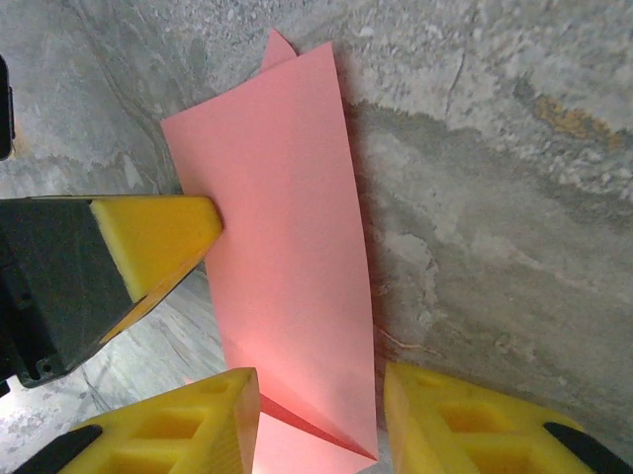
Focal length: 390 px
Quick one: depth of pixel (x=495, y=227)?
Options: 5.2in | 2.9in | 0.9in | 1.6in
2.9in
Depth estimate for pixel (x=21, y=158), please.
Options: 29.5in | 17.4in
17.4in
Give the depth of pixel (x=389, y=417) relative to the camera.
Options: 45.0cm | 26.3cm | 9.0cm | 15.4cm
9.0cm
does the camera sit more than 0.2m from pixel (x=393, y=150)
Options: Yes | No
No
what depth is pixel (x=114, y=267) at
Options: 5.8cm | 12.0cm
12.0cm
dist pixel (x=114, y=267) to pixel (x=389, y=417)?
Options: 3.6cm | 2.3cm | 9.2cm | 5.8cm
9.2cm
